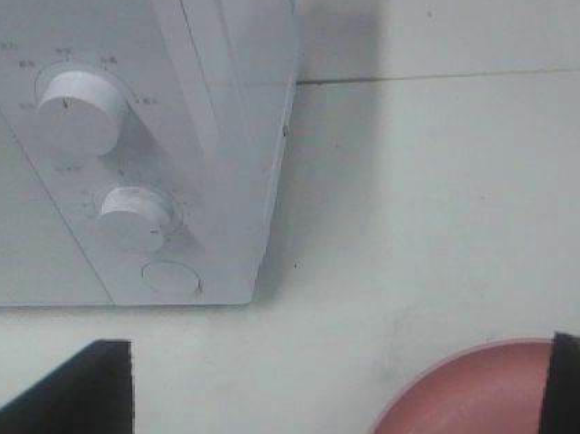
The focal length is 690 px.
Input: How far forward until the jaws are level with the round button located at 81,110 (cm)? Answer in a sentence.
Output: The approach-axis offset between the TCP and the round button located at 81,110 is 20.4 centimeters.
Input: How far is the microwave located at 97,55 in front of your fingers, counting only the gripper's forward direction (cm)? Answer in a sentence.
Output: The approach-axis offset between the TCP and the microwave located at 97,55 is 20.9 centimeters.
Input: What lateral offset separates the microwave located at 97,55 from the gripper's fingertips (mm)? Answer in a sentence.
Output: The left/right gap between the gripper fingers and the microwave located at 97,55 measures 102 millimeters left.
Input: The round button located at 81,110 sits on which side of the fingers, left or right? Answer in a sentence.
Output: To bring the tool in line with the round button located at 81,110, nudge it left.
